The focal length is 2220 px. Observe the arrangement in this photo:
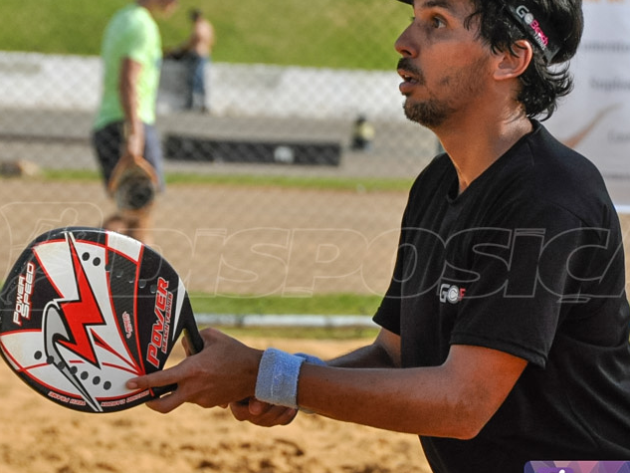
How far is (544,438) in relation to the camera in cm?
500

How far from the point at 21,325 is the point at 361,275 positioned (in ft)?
41.9

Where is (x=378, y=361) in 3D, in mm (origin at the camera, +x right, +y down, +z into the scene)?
(176, 347, 6135)

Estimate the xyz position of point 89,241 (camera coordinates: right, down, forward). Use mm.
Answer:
(-554, 12, 5460)

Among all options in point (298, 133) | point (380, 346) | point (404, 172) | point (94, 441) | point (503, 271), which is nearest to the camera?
point (503, 271)

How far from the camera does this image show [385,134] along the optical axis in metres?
40.1

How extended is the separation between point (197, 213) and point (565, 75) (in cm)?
1795

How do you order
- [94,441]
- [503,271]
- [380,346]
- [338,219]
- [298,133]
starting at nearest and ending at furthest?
[503,271]
[380,346]
[94,441]
[338,219]
[298,133]

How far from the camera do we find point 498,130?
17.0 feet

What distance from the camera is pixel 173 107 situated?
41598 mm

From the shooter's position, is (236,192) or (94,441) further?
(236,192)

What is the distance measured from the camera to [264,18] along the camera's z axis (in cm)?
5369

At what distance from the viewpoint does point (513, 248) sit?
4.68m

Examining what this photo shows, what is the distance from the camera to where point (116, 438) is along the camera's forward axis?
34.7 ft

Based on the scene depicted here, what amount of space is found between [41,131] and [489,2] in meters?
31.3

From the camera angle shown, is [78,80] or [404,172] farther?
[78,80]

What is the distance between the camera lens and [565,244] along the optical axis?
4.76m

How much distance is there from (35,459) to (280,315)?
5.24m

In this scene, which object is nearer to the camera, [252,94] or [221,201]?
[221,201]

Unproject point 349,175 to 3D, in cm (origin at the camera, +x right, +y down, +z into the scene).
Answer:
(50, -87, 3180)

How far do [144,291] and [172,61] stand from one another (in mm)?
36246

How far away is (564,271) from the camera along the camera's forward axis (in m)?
4.72

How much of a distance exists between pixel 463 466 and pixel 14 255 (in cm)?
1144
